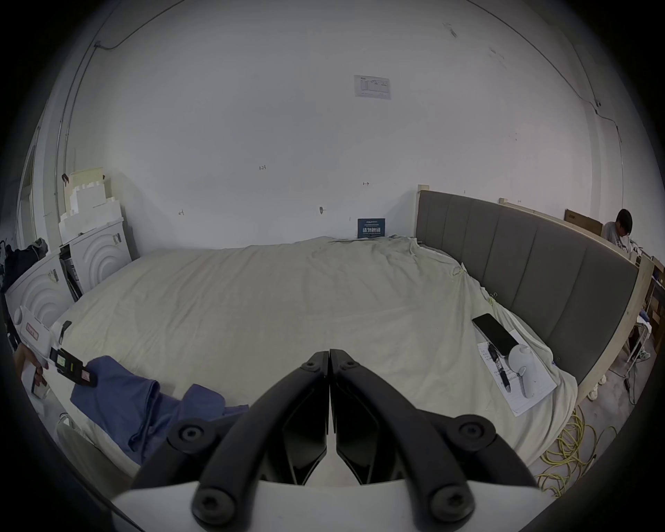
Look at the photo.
Query: How much distance separates the camera from the spot at pixel [164, 224]? I need it in centimetres.
Result: 108.9
Query: How much distance separates the camera from the spot at pixel [377, 381]? I need it in centimetres.
Result: 7.1
Query: How much distance separates the camera from the spot at pixel [206, 353]? I need it in centimetres.
Result: 38.2
Query: How much distance separates the camera from the spot at pixel [166, 303]? I need it in centimetres.
Result: 53.9
Query: How much distance separates the camera from the spot at pixel [426, 191]? I need it in centimetres.
Result: 98.6
